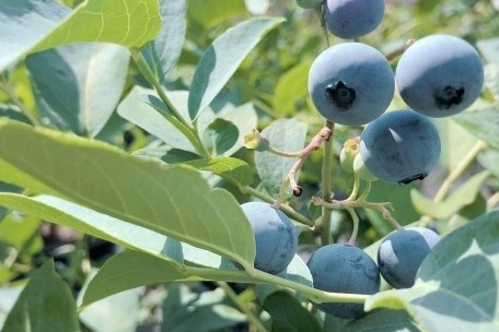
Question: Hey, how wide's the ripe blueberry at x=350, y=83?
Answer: 1.6cm

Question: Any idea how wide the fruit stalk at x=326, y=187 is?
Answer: 0.2cm

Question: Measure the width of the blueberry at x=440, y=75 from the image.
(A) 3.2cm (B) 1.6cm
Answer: (B) 1.6cm

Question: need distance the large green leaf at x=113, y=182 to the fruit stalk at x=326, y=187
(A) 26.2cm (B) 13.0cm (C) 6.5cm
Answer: (C) 6.5cm

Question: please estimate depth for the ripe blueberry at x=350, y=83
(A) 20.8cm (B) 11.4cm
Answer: (A) 20.8cm

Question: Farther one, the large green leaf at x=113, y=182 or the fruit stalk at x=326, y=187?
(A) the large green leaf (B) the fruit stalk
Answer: (B) the fruit stalk

